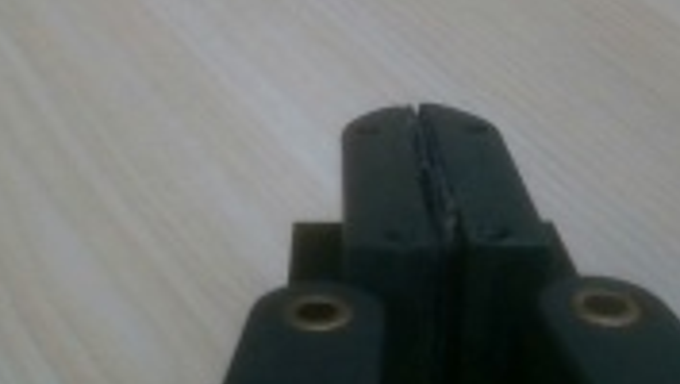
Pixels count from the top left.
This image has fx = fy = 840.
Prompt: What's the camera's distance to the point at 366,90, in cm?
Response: 18 cm

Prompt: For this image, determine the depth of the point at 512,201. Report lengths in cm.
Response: 8 cm

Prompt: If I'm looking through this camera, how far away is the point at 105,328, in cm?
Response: 16 cm

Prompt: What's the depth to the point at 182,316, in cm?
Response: 16 cm

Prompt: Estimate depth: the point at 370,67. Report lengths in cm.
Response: 18 cm

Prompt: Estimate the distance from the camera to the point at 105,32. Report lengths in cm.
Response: 19 cm

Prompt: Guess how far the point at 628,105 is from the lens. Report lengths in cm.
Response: 17 cm

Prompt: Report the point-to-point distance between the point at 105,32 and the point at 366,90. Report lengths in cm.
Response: 6 cm

